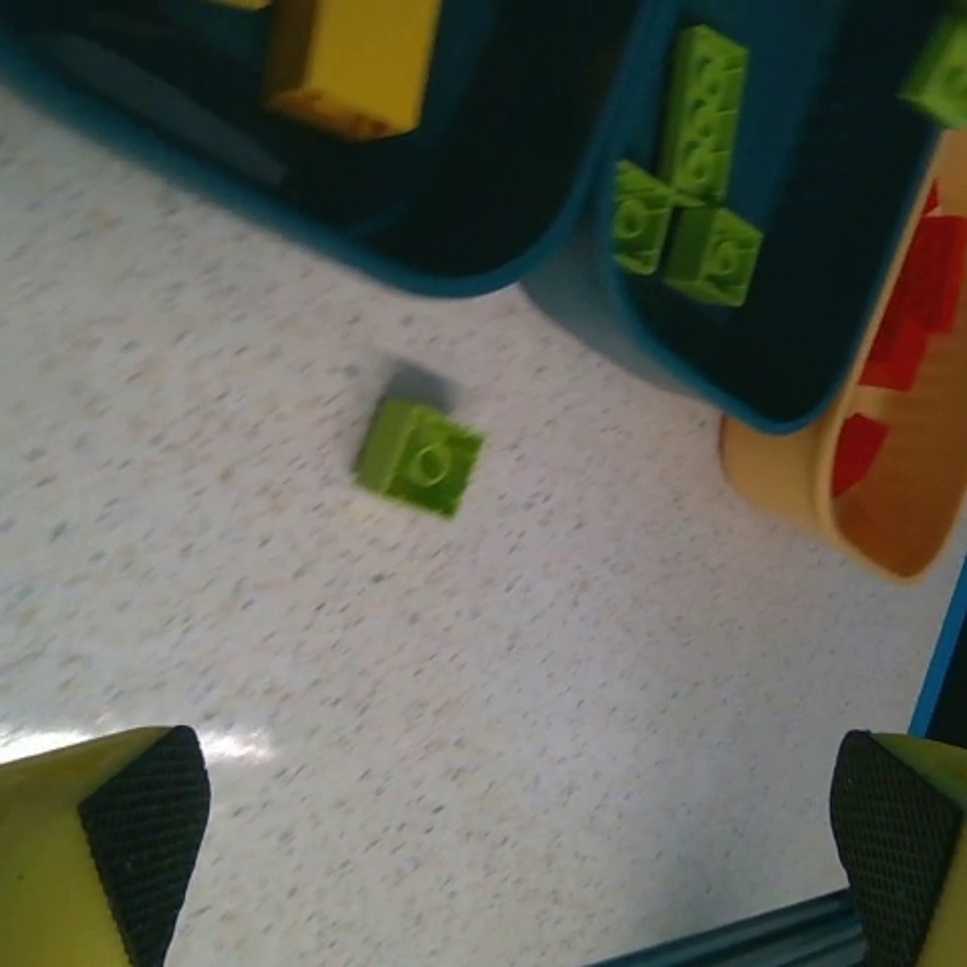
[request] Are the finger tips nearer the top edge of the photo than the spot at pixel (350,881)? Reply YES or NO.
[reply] YES
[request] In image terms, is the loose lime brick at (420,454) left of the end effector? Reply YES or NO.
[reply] YES
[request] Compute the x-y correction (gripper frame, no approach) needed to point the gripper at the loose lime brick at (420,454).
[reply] 32mm left, 34mm down
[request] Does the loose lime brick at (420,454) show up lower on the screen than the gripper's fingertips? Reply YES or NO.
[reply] NO
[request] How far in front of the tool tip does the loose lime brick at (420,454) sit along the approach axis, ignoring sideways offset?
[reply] about 161mm
